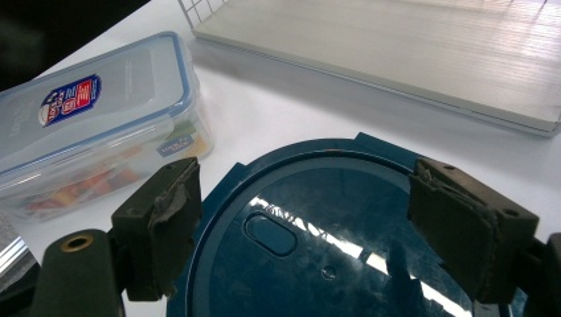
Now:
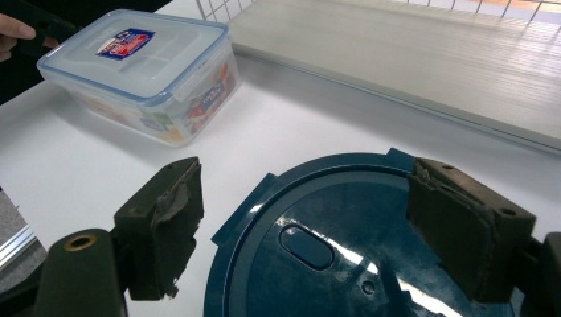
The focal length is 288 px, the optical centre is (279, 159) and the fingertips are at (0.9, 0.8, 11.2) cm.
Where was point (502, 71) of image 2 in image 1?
[481, 53]
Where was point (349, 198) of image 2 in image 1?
[316, 184]
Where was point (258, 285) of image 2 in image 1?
[221, 274]
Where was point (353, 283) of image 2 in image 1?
[315, 268]
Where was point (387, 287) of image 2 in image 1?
[348, 271]
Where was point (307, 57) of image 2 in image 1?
[286, 46]
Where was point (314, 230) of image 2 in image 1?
[278, 217]
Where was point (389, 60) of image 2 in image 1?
[368, 46]
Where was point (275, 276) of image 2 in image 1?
[238, 264]
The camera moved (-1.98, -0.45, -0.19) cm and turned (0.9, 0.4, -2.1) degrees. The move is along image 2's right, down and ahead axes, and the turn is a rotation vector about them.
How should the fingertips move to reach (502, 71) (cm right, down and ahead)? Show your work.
Match in image 1: (481, 53)
Lens distortion: small
With the camera's turn undone = (481, 53) rotated by (-0.9, -0.4, 2.1) degrees = (481, 66)
Shift in x = 481 − 502 = -21 px
Pixels from centre = 481 − 279 = 202 px
Depth = (focal length × move right − pixels from centre × move ahead) ÷ shift = (288 × (-1.98) − 202 × (-0.19)) ÷ (-21) = (-570.24 − (-38.38)) ÷ (-21) = -531.86 ÷ (-21) = 25.3 cm
Right of the camera ≈ 19.8 cm
Down from the camera ≈ -7.8 cm
Offset = (right, down, depth) − fingertips = (19.8, -7.8, 25.3) − (0.9, 0.8, 11.2) = (18.9, -8.6, 14.1) cm
Is that point where the fingertips would close? no
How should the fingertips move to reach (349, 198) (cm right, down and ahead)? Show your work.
Match in image 1: (316, 184)
Lens distortion: small
With the camera's turn undone = (316, 184) rotated by (-0.9, -0.4, 2.1) degrees = (313, 190)
Shift in x = 313 − 349 = -36 px
Pixels from centre = 313 − 279 = 34 px
Depth = (focal length × move right − pixels from centre × move ahead) ÷ shift = (288 × (-1.98) − 34 × (-0.19)) ÷ (-36) = (-570.24 − (-6.46)) ÷ (-36) = -563.78 ÷ (-36) = 15.7 cm
Right of the camera = (x − centre x) × depth ÷ focal length = (349 − 279) × 15.7 ÷ 288 = 3.8 cm
Down from the camera = (y − centre y) × depth ÷ focal length = (198 − 159) × 15.7 ÷ 288 = 2.1 cm
Offset = (right, down, depth) − fingertips = (3.8, 2.1, 15.7) − (0.9, 0.8, 11.2) = (2.9, 1.3, 4.5) cm
Is that point where the fingertips would close? no
